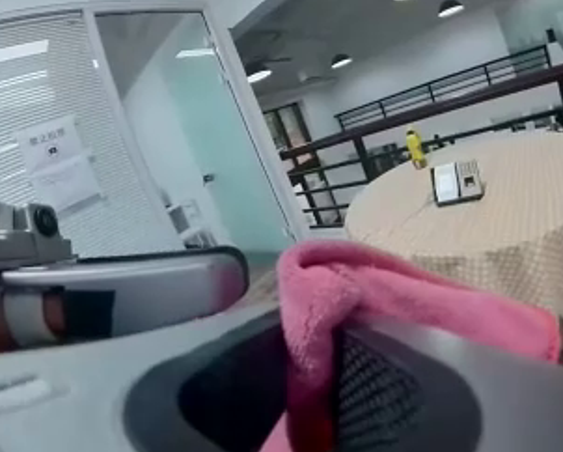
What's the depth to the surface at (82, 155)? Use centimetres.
Looks like 145.9 centimetres.
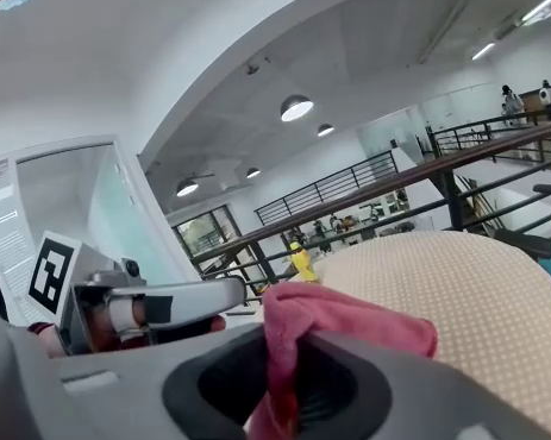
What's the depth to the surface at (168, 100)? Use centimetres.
Looks like 127.7 centimetres.
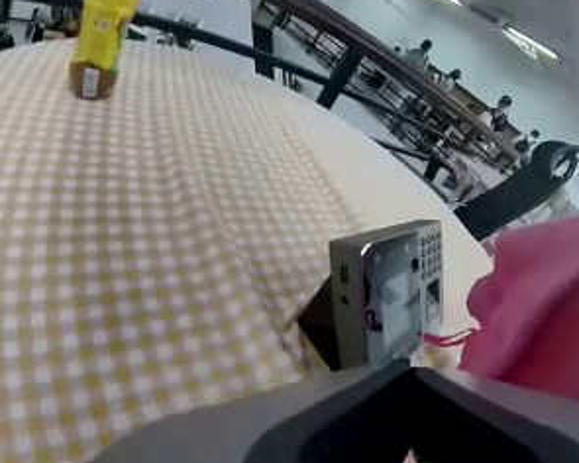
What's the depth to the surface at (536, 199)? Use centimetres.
Looks like 74.4 centimetres.
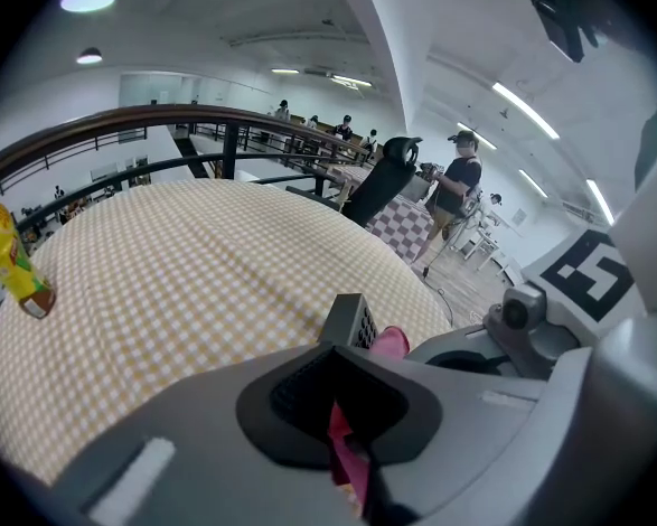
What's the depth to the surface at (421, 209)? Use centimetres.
Looks like 141.3 centimetres.
